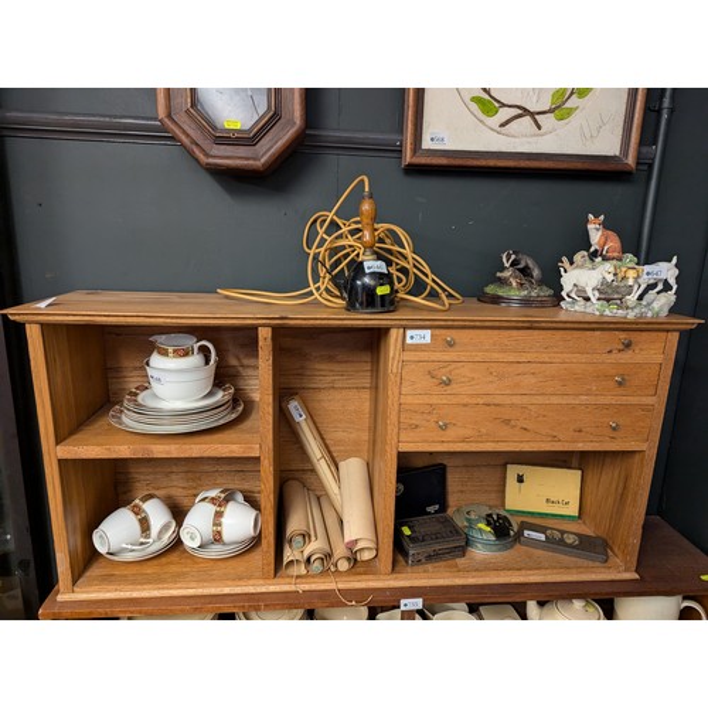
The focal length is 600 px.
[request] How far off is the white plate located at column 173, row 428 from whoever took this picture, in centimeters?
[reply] The white plate located at column 173, row 428 sits about 100 centimeters away.
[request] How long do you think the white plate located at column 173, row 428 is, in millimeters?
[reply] About 225 millimeters, I think.
